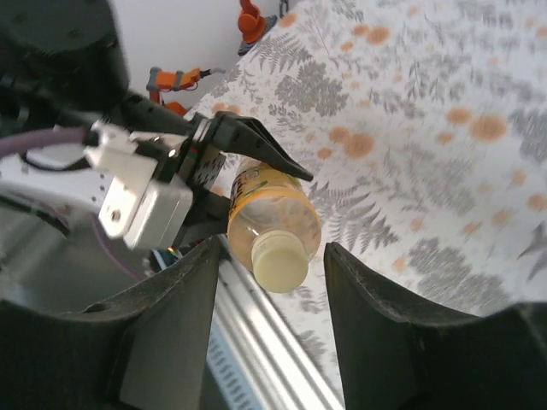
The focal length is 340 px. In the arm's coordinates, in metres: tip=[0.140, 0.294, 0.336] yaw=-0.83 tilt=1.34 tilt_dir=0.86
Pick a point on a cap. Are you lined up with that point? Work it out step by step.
Cap: pixel (278, 252)
Spot straight below the gripper: (299, 265)
Gap right in the image ≈ -0.009 m
Gap up in the image ≈ 0.006 m
Image right, in the arm's axes = (cos(yaw), sin(yaw)) = (cos(-0.83), sin(-0.83)) = (0.675, -0.738)
Image up, in the arm's axes = (-sin(yaw), cos(yaw)) = (0.738, 0.675)
Move = gap right × image right + gap up × image up = -0.009 × (0.675, -0.738) + 0.006 × (0.738, 0.675) = (-0.002, 0.011) m
Target = tip + move = (0.140, 0.294) + (-0.002, 0.011) = (0.138, 0.305) m
Length of the move = √((-0.002)² + 0.011²) = 0.011 m
Lined up (within 0.02 m)? 0.011 < 0.02, so yes
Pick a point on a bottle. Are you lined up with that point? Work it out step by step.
Bottle: pixel (274, 224)
Spot straight below the gripper: (299, 265)
Gap right in the image ≈ -0.020 m
Gap up in the image ≈ 0.031 m
Image right, in the arm's axes = (cos(yaw), sin(yaw)) = (cos(-0.83), sin(-0.83)) = (0.675, -0.738)
Image up, in the arm's axes = (-sin(yaw), cos(yaw)) = (0.738, 0.675)
Move = gap right × image right + gap up × image up = -0.020 × (0.675, -0.738) + 0.031 × (0.738, 0.675) = (0.009, 0.036) m
Target = tip + move = (0.140, 0.294) + (0.009, 0.036) = (0.149, 0.330) m
Length of the move = √(0.009² + 0.036²) = 0.037 m
Lined up (within 0.02 m)? 0.037 ≥ 0.02, so no
